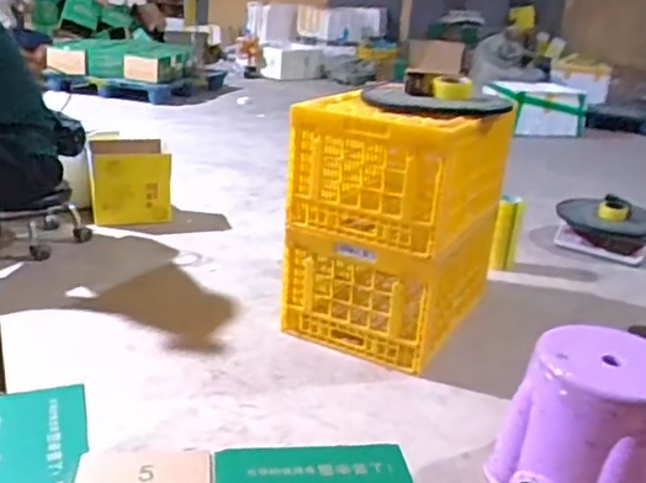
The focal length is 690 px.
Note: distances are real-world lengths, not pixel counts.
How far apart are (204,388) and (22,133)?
1062 millimetres

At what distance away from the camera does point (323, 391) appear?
161.1 centimetres

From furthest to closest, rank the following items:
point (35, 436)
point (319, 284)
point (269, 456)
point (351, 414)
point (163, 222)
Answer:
point (163, 222) > point (319, 284) > point (351, 414) > point (35, 436) > point (269, 456)

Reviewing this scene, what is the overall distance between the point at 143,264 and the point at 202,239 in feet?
0.800

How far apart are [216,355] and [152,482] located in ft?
2.755

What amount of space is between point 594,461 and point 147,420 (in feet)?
3.001

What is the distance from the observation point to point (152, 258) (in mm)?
2206

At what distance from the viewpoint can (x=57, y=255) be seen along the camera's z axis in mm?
2200

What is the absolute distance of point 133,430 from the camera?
1462 millimetres

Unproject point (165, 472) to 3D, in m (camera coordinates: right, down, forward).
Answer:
(-0.210, 0.308, 0.915)

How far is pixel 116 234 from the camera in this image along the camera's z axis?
2.375m

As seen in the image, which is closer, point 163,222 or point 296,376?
point 296,376

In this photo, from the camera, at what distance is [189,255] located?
88.32 inches

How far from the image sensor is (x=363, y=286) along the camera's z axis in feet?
5.553

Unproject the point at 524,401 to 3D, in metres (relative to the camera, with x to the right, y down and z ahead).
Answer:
(0.376, 0.298, 1.278)

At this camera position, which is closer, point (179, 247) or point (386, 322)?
point (386, 322)

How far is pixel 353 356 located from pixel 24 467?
2.980 feet

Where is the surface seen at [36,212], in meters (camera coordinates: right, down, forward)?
(-0.954, -0.096, 2.283)

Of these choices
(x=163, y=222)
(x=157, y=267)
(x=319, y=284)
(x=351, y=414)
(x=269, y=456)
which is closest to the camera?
(x=269, y=456)

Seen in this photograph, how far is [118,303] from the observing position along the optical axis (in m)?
1.953

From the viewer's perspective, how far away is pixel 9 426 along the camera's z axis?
109.8cm

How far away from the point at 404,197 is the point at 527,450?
1.944 feet

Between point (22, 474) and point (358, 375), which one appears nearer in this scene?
point (22, 474)
